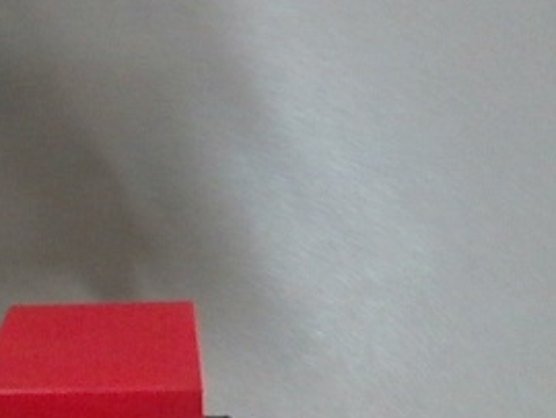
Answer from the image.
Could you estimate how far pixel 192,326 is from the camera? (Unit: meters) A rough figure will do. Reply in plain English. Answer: Pixel 192,326 has a depth from the camera of 0.15 meters.
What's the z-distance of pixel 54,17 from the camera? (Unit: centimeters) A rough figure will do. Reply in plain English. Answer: In camera coordinates, pixel 54,17 has a depth of 20 centimeters.
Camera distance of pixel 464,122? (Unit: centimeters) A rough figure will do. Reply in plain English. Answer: Pixel 464,122 lies at roughly 22 centimeters from the camera.
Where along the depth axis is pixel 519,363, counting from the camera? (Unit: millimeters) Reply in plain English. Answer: The estimated depth of pixel 519,363 from the camera is 235 millimeters.
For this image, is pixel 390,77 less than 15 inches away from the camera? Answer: Yes.
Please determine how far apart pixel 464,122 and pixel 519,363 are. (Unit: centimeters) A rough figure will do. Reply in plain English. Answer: Measured in 3D, the distance from pixel 464,122 to pixel 519,363 is 7 centimeters.
